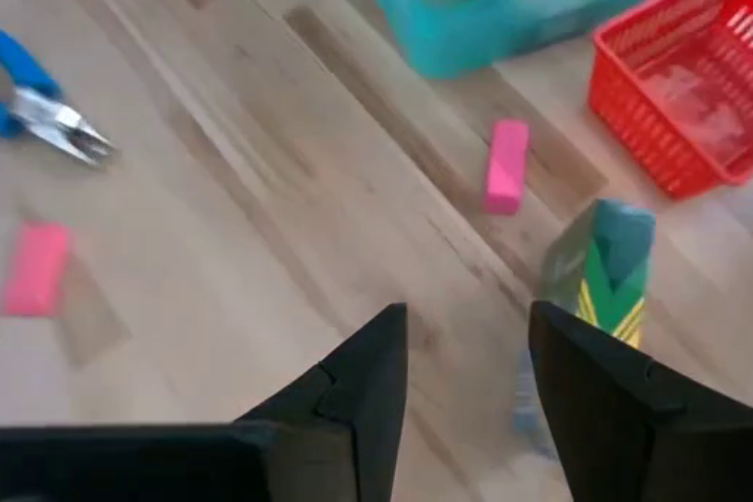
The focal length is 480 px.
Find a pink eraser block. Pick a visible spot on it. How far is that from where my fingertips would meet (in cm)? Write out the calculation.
Where the fingertips would meet: pixel (475, 321), depth ~ 10.9 cm
Pink eraser block: pixel (37, 264), depth ~ 25.6 cm
Forward = object depth - fingertip depth = 25.6 - 10.9 = 14.7 cm
Right of the fingertips ~ -22.4 cm
Down from the fingertips ~ -0.5 cm
Straight-line distance = sqrt(forward**2 + right**2 + down**2) = sqrt(14.7**2 + (-22.4)**2 + (-0.5)**2) = 26.8 cm
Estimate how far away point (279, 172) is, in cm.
28.8
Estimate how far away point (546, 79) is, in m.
0.32
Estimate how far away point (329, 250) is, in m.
0.27
